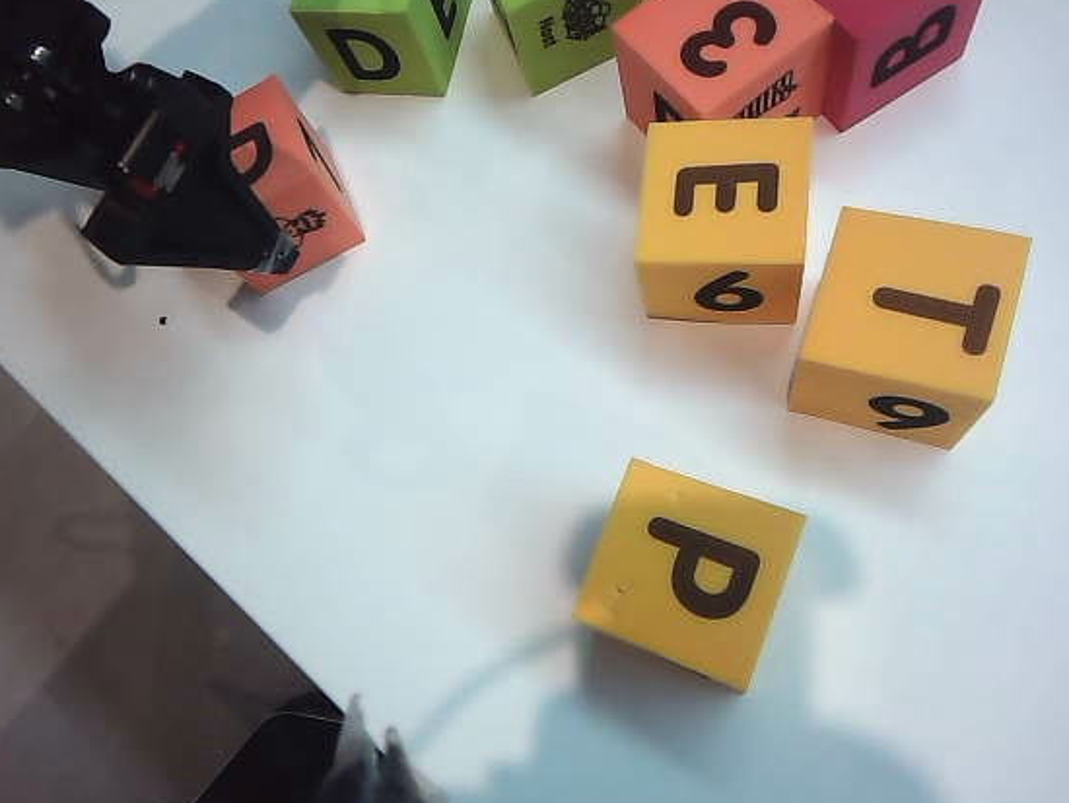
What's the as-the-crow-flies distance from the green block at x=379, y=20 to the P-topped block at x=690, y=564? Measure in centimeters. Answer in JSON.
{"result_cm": 23.3}
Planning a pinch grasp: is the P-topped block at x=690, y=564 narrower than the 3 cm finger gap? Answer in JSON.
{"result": false}
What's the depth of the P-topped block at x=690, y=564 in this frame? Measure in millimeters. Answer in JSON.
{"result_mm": 247}
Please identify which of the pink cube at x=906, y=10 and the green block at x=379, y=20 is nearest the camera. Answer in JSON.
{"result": "pink cube"}
